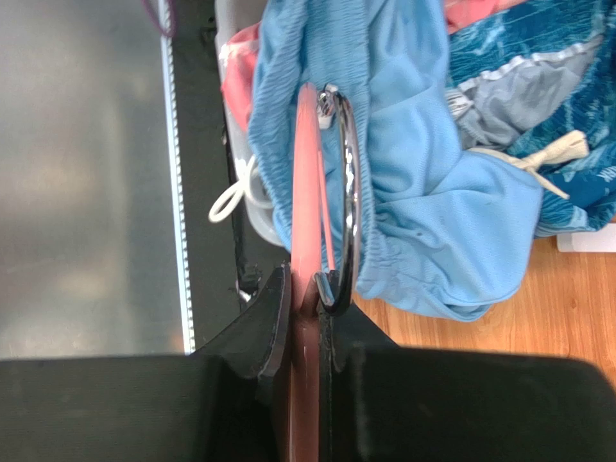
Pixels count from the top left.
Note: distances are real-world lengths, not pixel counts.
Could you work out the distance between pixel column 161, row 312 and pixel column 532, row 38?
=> 451 mm.
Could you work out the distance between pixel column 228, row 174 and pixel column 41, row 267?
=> 248 mm.
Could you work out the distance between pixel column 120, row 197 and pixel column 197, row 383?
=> 490 mm.
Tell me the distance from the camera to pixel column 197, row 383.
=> 33 mm.
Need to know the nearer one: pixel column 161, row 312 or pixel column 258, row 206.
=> Pixel column 258, row 206.
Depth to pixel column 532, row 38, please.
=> 346 mm.
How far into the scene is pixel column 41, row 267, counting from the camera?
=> 478 mm.
